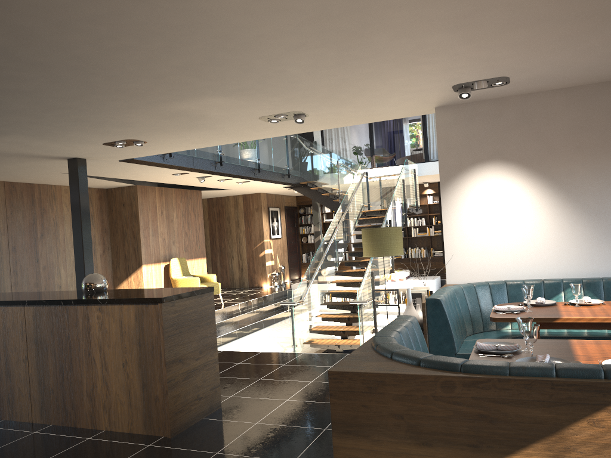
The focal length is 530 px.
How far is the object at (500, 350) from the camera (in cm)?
312.3
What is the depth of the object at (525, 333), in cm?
307.3
